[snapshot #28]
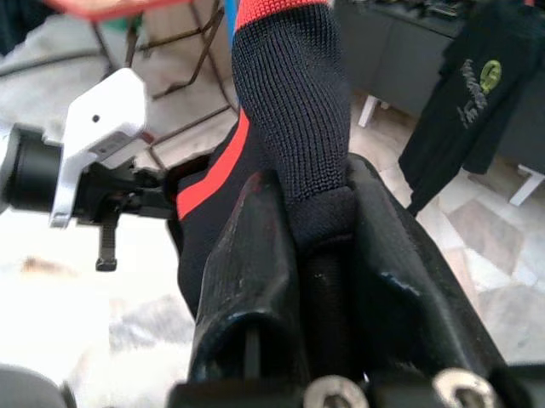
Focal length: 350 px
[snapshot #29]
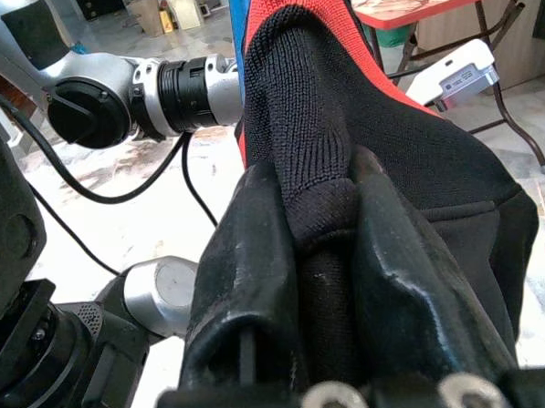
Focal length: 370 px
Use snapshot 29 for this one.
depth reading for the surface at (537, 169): 114 centimeters.
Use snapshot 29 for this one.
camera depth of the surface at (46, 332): 23 centimeters.
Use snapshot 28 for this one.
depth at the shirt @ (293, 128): 7 centimeters.
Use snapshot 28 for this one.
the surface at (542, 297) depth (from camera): 110 centimeters.
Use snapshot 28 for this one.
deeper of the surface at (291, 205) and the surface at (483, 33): The surface at (483, 33).
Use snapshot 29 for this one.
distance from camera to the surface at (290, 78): 8 centimeters.
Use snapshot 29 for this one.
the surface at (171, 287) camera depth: 37 centimeters.
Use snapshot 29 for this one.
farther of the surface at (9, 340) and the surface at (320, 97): The surface at (9, 340).
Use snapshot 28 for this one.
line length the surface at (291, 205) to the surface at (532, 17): 107 centimeters.
